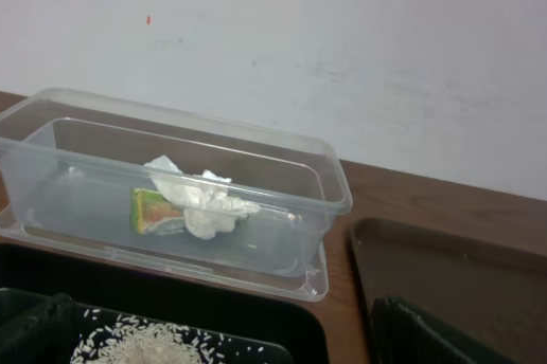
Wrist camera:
end effector lateral offset to the black tray at [4, 275]: 0.176 m to the left.
fingertip distance (the tissue at [214, 210]): 0.206 m.
fingertip plane to the black tray at [4, 275]: 0.145 m.
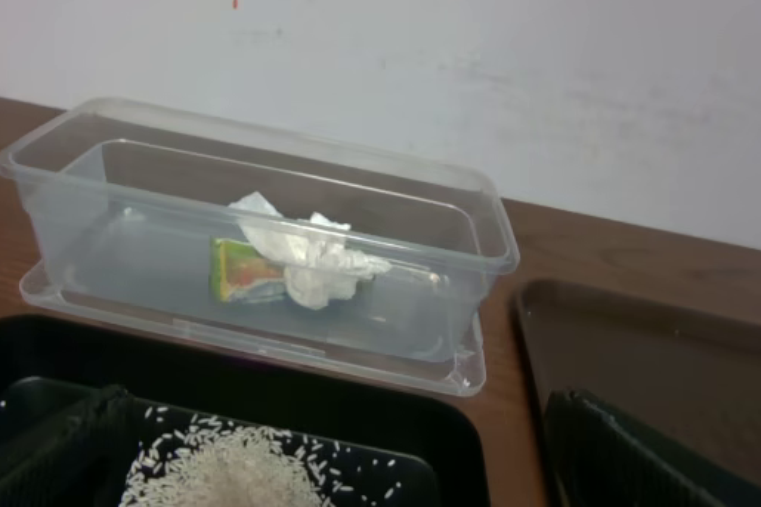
end effector lateral offset to the tissue at [327, 268]: 0.009 m to the left.
fingertip distance (the black tray at [31, 361]): 0.255 m.
fingertip plane to the tissue at [327, 268]: 0.190 m.
